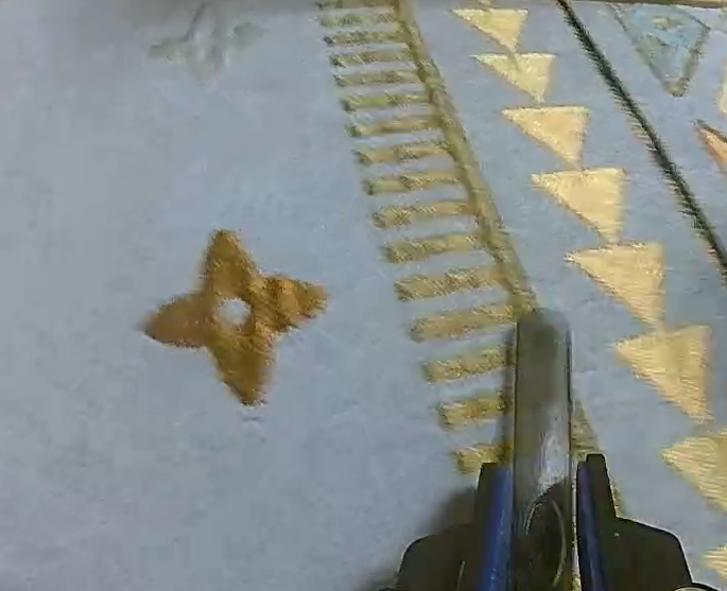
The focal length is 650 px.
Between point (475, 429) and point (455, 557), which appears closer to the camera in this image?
point (455, 557)

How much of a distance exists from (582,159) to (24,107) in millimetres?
177

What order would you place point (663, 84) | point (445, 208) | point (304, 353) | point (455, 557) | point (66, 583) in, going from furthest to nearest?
point (663, 84)
point (445, 208)
point (304, 353)
point (66, 583)
point (455, 557)

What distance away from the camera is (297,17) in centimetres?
20.8

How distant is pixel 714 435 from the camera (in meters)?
0.13

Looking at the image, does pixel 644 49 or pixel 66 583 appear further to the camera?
pixel 644 49

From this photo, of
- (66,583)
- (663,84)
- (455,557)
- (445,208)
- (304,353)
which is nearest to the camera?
(455,557)

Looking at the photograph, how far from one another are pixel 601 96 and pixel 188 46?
5.37 inches

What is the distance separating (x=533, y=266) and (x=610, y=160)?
0.05 metres

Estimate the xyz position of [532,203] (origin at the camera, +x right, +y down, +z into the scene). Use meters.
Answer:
(0.044, -0.025, 0.168)

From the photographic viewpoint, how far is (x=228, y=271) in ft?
0.51

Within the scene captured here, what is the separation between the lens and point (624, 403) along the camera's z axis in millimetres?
138

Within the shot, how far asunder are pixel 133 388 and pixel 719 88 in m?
0.21

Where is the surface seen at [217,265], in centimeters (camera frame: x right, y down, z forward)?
(-3.6, -0.7, 15.6)

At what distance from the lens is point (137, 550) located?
0.398ft

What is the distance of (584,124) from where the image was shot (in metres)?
0.19

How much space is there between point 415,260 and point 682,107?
113 millimetres

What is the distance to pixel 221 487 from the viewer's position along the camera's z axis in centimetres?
12.9

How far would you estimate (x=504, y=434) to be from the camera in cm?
13.5

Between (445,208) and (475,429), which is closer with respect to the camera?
(475,429)

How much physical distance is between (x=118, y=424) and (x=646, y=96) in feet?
0.60

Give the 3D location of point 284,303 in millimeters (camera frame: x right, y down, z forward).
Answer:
(-18, 2, 151)

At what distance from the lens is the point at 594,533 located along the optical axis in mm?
87
